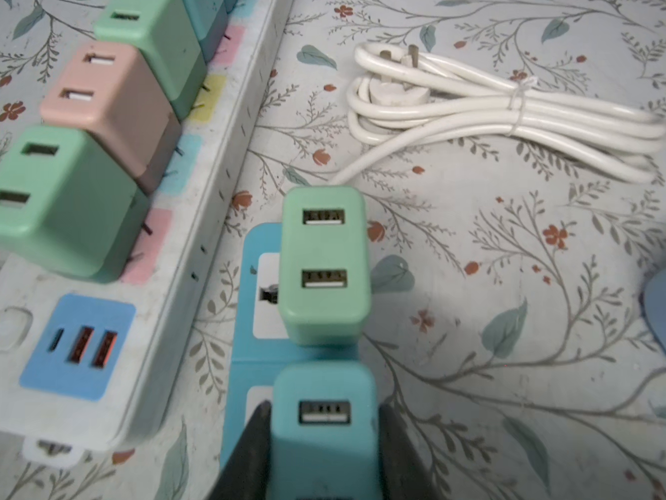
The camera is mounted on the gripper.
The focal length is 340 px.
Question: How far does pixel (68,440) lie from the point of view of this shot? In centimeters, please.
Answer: 12.0

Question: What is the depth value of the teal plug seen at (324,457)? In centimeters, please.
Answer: 7.9

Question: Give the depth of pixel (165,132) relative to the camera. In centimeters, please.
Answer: 15.5

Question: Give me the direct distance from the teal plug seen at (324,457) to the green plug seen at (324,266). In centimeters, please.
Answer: 4.3

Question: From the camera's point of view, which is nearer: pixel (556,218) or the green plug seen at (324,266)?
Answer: green plug seen at (324,266)

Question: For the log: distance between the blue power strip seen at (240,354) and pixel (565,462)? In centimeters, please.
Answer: 13.9

